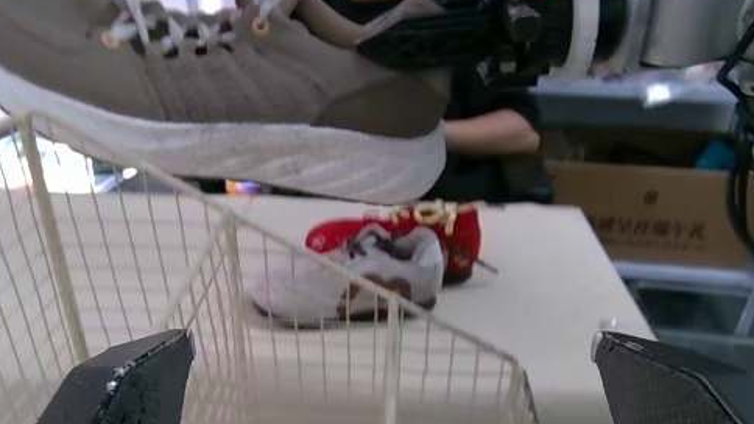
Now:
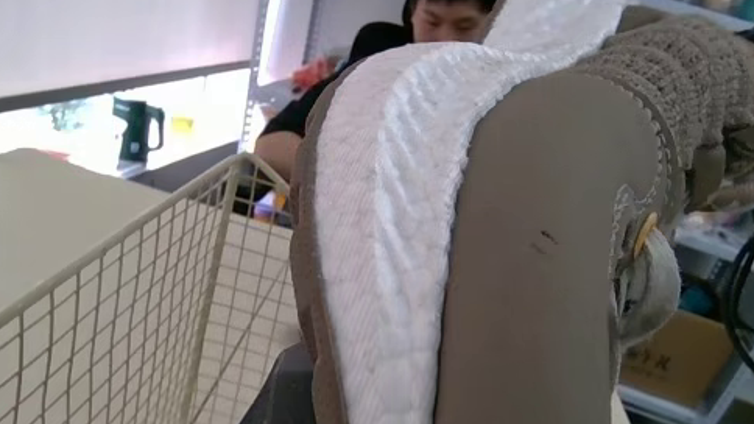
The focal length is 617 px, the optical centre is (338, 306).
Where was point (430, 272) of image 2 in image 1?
moved
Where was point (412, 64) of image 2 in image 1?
moved
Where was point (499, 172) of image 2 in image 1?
moved
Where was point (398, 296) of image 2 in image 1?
moved
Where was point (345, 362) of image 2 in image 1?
moved
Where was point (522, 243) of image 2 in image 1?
moved
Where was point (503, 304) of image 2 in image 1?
moved
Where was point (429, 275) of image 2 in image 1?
moved
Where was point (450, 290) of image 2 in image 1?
moved
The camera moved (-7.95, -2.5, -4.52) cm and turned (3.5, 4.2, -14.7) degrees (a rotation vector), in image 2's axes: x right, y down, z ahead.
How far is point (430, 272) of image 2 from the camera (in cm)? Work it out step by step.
Match in image 1: it moved, so can't triangulate
Estimated depth ≈ 6.2 cm
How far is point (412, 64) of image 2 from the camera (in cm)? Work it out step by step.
Match in image 1: it moved, so can't triangulate
Estimated depth ≈ 7.3 cm
